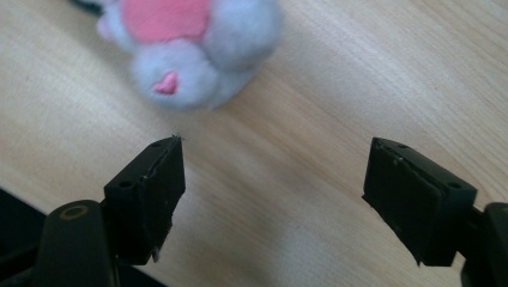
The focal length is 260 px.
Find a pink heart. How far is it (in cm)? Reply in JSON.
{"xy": [159, 20], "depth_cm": 7.2}
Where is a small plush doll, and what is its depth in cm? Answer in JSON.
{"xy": [200, 43], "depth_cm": 7.5}
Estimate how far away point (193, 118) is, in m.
0.125
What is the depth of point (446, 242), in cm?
6.6
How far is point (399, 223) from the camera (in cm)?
7.9
